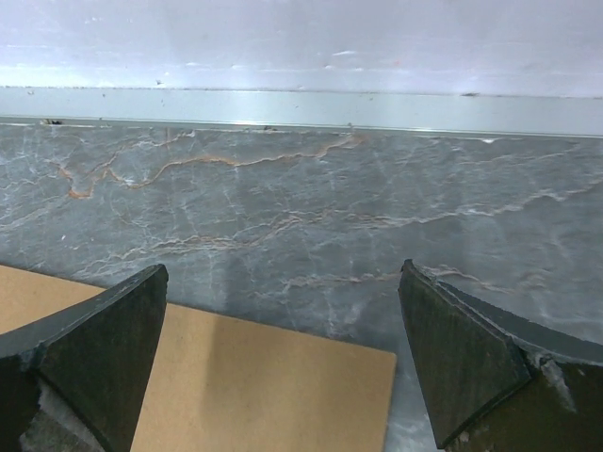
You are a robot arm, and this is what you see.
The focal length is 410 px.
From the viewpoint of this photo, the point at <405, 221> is 184 mm away.
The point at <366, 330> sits 174 mm from the camera.
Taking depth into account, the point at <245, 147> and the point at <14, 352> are 149 mm apart.
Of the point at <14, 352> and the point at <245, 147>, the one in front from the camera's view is the point at <14, 352>.
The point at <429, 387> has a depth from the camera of 120 mm.
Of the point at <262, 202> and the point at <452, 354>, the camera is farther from the point at <262, 202>.
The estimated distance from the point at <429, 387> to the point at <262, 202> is 110 mm.
